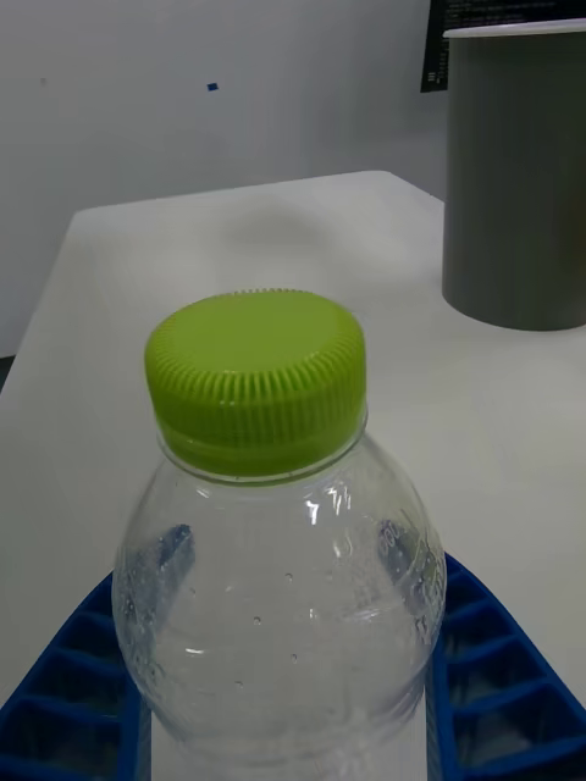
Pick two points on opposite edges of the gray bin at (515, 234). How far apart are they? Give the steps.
Real size ~ 23.3 cm
Opposite edges: (514, 26), (514, 327)
Size in pixels = 327 - 26 = 301 px
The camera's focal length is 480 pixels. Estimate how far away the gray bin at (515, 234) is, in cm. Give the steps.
Depth = focal length * real size / size in pixels = 480 * 23.3 / 301 = 37.2 cm
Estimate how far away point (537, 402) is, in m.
0.37
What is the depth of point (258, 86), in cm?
155.0
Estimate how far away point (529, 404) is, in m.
0.36
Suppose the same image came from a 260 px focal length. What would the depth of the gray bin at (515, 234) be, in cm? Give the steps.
Depth = focal length * real size / size in pixels = 260 * 23.3 / 301 = 20.1 cm
